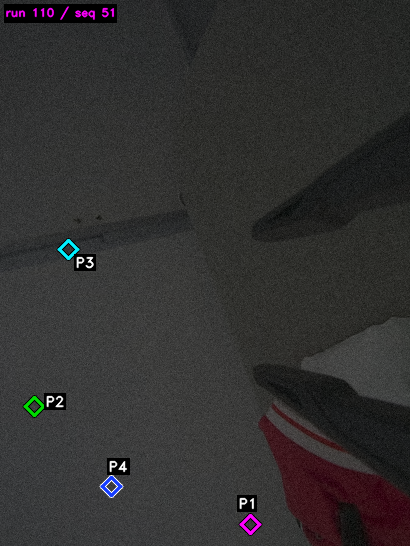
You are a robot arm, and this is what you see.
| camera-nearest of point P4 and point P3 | Point P4 |
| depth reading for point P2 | 0.443 m |
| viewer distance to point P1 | 0.508 m |
